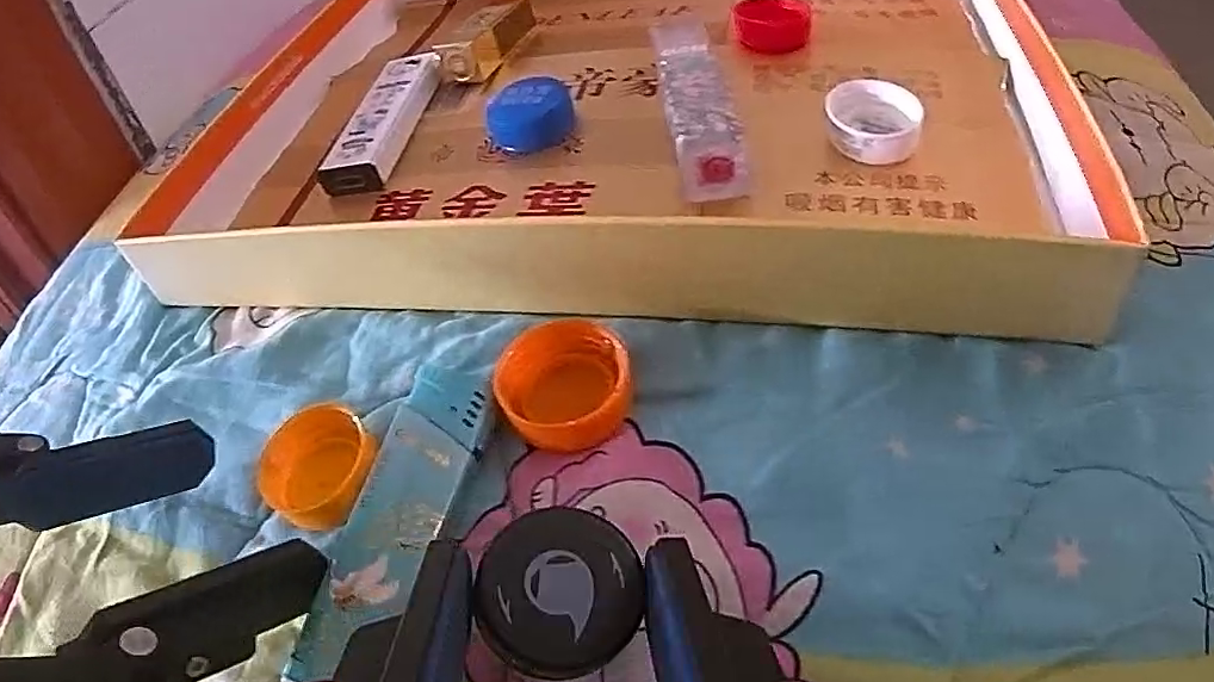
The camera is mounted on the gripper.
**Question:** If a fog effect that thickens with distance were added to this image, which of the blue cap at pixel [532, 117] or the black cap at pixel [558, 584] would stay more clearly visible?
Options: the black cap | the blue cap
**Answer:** the black cap

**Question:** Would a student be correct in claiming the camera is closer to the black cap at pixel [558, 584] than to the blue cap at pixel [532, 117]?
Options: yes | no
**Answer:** yes

